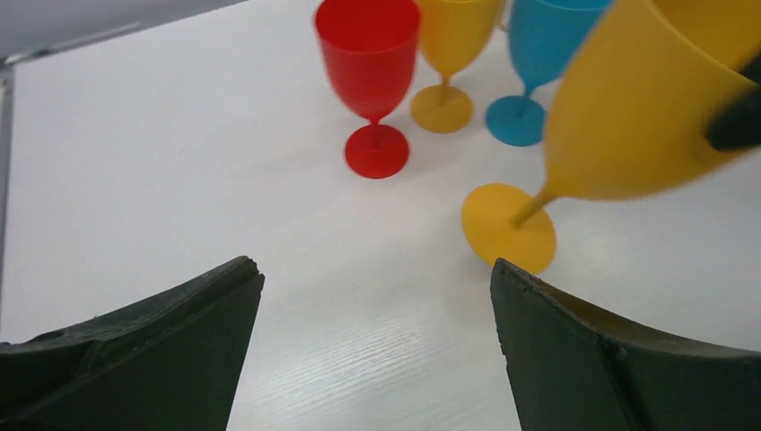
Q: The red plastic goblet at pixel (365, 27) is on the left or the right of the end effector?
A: Left
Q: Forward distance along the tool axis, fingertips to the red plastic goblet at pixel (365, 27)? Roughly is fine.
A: 10 in
